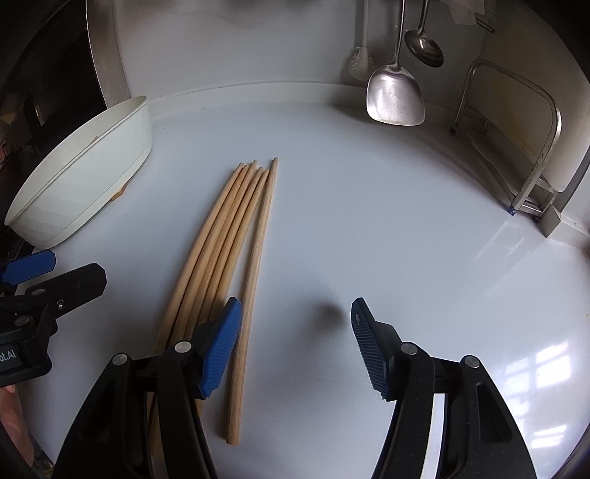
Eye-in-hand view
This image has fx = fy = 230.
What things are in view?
Wooden sticks, white bowl, metal spatula, ladle, metal rack, black gripper

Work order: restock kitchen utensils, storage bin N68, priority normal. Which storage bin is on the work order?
The storage bin is N68.

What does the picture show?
A black gripper with blue pads reaches over a pale countertop where several thin wooden sticks lie near a white bowl, with metal utensils hanging at the back.

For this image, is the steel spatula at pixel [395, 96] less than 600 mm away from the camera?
yep

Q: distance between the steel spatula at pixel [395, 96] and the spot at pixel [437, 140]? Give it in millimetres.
roughly 99 mm

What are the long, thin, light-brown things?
Wooden sticks

